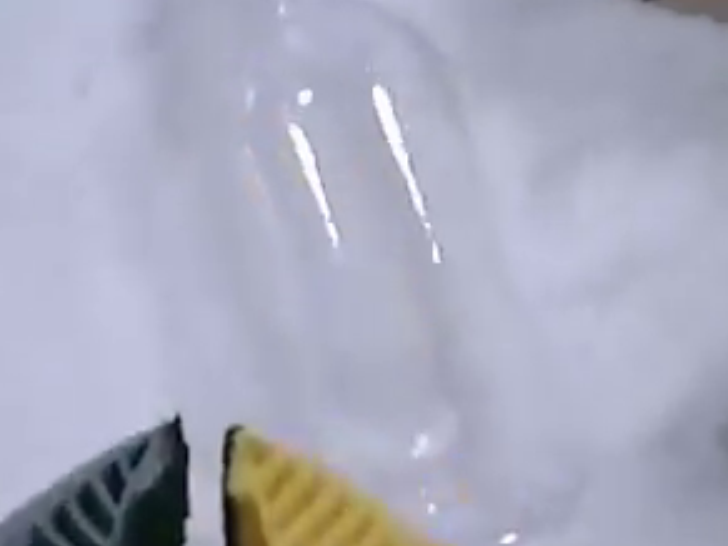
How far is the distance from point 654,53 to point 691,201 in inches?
1.21

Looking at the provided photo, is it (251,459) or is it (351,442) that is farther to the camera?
(351,442)

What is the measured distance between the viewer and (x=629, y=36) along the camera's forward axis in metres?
0.229

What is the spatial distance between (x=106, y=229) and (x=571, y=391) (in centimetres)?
10.0

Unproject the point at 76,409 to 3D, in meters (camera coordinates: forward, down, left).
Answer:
(0.225, 0.027, 0.058)

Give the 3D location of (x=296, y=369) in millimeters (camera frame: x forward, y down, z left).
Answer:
(228, 19, 14)

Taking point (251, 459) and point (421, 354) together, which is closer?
point (251, 459)

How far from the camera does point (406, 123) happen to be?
8.87 inches

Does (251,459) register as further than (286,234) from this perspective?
No

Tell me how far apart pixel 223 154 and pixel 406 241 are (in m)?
0.041

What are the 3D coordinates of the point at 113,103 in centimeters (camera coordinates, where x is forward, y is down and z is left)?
(21.8, -3.3, 4.9)

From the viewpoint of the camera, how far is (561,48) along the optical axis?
0.227 metres

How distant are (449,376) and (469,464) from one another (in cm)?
1.9

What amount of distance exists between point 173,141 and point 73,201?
0.023 metres

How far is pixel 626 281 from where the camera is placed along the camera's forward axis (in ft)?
0.770

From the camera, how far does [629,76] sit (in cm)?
23.0

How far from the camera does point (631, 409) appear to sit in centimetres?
23.8

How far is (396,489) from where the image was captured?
0.767ft

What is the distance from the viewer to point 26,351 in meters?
0.222

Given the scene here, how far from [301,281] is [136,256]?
3.3 cm

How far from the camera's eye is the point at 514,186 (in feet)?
0.753
